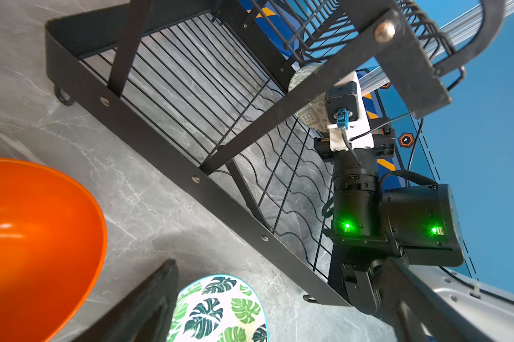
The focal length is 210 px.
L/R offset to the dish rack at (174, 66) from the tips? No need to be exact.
Estimate: 15 cm to the left.

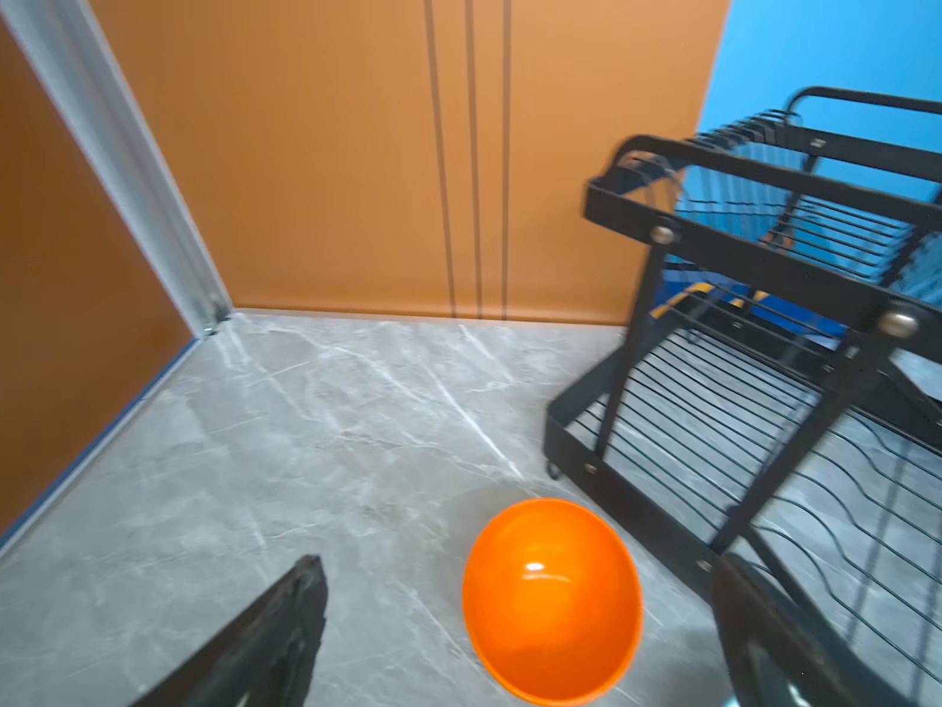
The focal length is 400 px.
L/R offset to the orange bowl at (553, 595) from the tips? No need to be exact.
Estimate: 2 cm to the right.

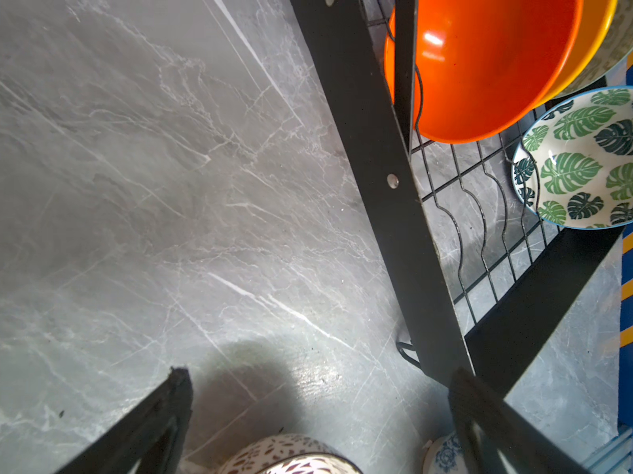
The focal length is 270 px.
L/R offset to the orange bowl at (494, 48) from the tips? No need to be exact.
Estimate: 12 cm to the right.

